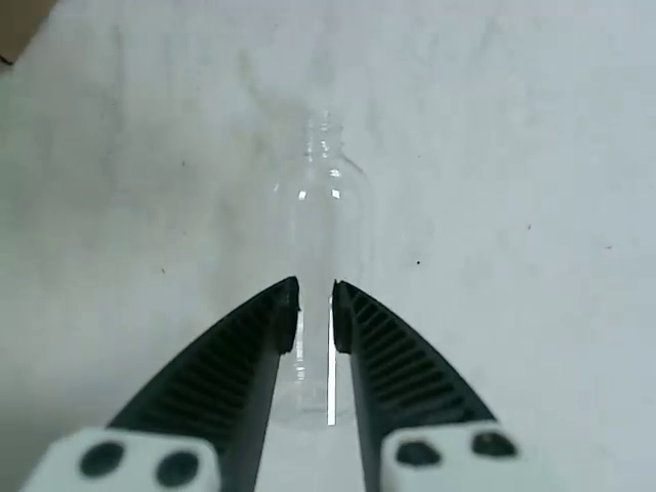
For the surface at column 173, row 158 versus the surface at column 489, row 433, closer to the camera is the surface at column 489, row 433.
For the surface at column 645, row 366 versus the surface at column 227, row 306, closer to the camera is the surface at column 227, row 306.
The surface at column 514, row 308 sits 8.4 inches from the camera.
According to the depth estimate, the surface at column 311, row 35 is 7.7 inches from the camera.
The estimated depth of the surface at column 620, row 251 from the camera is 8.7 inches.
